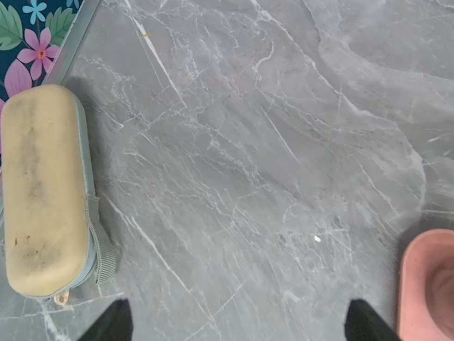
Query: The gripper tips — how far from the cream oblong case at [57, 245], in centimetres? Digits only.
Result: 21.2
